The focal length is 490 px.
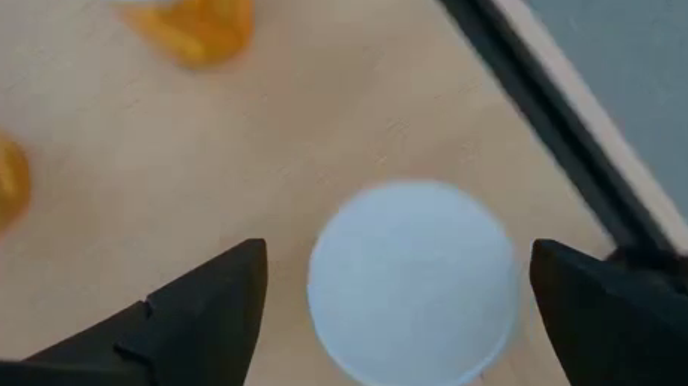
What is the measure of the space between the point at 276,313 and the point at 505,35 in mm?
145

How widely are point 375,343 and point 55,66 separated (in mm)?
147

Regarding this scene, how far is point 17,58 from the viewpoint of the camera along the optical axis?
169 millimetres

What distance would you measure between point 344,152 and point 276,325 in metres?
0.06

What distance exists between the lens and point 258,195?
0.17 metres

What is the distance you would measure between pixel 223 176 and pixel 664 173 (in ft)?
2.58

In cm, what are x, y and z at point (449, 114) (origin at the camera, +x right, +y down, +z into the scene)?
(3.8, -2.9, 17.4)

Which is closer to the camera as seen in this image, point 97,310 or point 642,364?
point 642,364

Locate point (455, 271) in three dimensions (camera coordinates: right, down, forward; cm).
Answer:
(2.4, 1.7, 10.6)

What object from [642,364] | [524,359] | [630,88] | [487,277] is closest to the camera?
[642,364]

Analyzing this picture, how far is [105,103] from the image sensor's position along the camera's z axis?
0.558 ft

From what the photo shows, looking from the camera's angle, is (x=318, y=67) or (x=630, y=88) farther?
(x=630, y=88)

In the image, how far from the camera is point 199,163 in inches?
6.72

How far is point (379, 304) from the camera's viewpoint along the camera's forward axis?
0.347ft

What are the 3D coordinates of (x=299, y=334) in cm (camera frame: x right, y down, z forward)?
(-1.5, 4.9, 17.1)

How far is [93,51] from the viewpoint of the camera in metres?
0.17

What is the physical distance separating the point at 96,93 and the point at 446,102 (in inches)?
4.87

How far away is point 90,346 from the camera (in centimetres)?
6.2

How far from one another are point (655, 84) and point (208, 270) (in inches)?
33.69

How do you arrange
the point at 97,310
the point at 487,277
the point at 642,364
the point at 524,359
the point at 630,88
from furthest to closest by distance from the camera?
the point at 630,88
the point at 524,359
the point at 97,310
the point at 487,277
the point at 642,364

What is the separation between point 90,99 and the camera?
0.557ft

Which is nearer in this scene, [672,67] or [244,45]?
[244,45]

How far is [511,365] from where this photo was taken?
215mm
